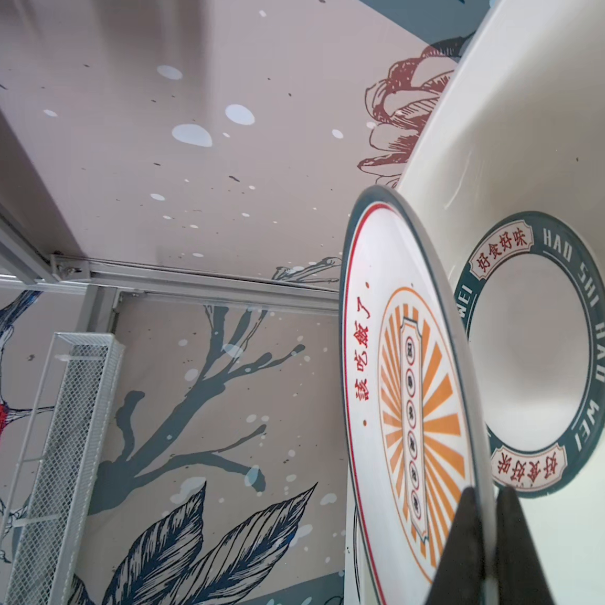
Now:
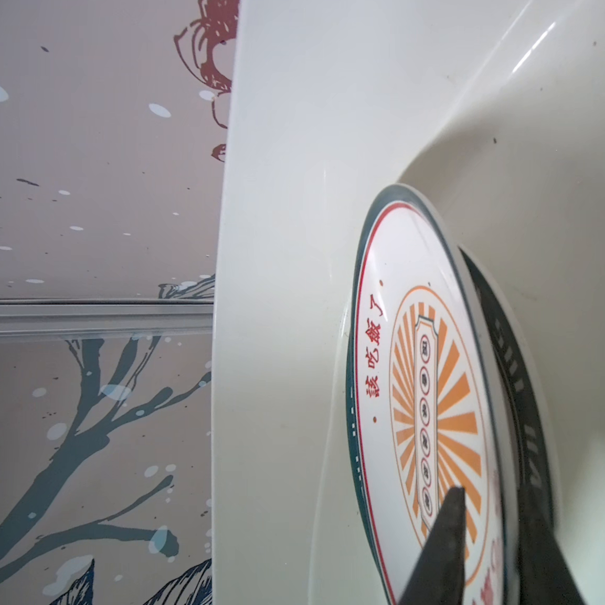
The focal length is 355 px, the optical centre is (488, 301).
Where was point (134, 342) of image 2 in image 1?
[248, 313]
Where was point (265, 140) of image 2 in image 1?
[438, 153]
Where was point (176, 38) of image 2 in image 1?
[367, 89]
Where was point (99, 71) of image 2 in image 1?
[313, 109]
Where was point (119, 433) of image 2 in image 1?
[232, 383]
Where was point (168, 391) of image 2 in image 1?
[269, 355]
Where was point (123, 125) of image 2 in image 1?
[310, 143]
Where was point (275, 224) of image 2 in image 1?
[423, 208]
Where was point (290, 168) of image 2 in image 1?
[445, 171]
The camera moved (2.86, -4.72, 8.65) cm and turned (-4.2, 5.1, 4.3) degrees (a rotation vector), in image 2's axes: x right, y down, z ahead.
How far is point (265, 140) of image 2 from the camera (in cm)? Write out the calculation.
In image 1: (438, 153)
Lens distortion: small, but non-square pixels can throw off triangulation
Depth by eye ≈ 14.6 cm
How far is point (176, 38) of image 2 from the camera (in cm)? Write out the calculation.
In image 1: (367, 89)
Lens distortion: small, but non-square pixels can throw off triangulation
Depth by eye ≈ 19.7 cm
